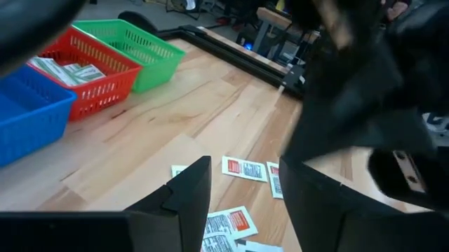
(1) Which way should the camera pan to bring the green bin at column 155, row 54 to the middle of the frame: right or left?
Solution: Left
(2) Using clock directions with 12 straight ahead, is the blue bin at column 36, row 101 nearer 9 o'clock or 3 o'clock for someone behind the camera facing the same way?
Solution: 9 o'clock
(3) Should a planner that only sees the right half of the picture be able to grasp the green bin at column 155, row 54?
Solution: No
